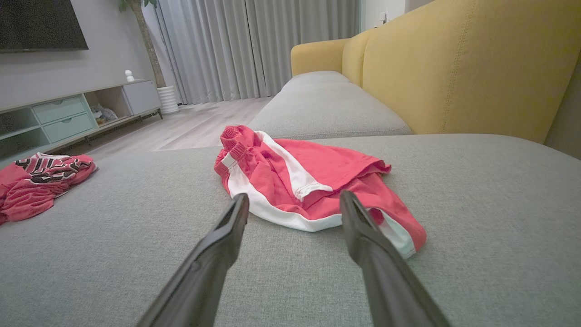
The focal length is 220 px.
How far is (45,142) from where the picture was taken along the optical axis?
1.66m

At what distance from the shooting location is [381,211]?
20.9 centimetres

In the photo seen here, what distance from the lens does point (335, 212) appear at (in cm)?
22.2

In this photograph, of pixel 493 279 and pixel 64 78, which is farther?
pixel 64 78

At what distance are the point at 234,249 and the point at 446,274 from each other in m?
0.19

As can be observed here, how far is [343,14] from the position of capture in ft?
10.41

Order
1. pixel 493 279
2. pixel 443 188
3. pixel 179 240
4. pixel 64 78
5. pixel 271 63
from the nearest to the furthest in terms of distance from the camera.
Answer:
1. pixel 493 279
2. pixel 179 240
3. pixel 443 188
4. pixel 64 78
5. pixel 271 63

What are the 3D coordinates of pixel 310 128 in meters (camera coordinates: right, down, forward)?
(0.059, -0.161, 0.680)

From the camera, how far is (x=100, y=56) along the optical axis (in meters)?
2.42

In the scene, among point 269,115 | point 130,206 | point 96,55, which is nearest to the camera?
point 130,206

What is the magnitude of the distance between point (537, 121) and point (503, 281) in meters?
0.63

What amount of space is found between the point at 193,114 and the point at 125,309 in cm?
327.8

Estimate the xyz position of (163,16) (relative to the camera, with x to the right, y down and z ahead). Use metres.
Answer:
(-1.958, -2.550, 3.335)

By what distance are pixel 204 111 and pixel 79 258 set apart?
3271 millimetres

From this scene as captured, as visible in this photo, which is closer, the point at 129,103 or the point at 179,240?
the point at 179,240

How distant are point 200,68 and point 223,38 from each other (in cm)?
60.9

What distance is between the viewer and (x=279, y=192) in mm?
276

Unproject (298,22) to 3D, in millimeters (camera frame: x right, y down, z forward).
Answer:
(111, -2354, 3260)

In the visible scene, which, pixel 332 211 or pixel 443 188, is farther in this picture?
pixel 443 188

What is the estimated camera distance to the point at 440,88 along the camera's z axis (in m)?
0.57

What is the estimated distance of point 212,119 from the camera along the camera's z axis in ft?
8.60

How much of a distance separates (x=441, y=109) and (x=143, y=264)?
0.71 metres

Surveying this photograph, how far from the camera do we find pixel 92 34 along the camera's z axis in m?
2.32
